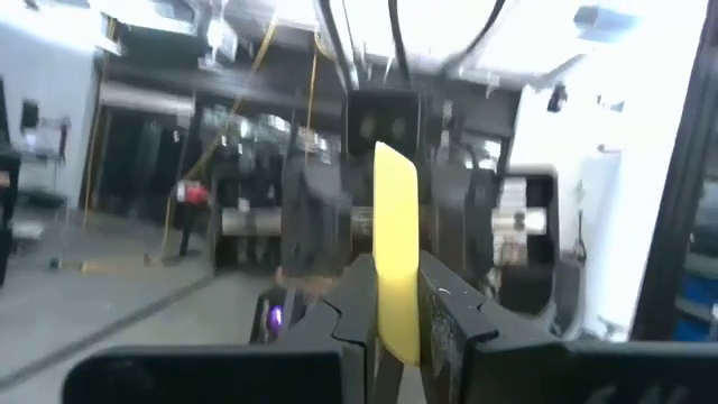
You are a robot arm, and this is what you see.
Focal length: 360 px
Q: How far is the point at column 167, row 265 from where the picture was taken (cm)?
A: 418.9 centimetres
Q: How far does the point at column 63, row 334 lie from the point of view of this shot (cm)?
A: 241.7 centimetres
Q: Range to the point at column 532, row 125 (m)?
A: 4.635 metres
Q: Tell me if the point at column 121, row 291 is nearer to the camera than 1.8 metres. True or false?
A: false
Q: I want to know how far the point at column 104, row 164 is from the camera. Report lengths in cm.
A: 480.4 centimetres
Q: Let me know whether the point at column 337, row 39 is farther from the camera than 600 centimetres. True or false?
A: false
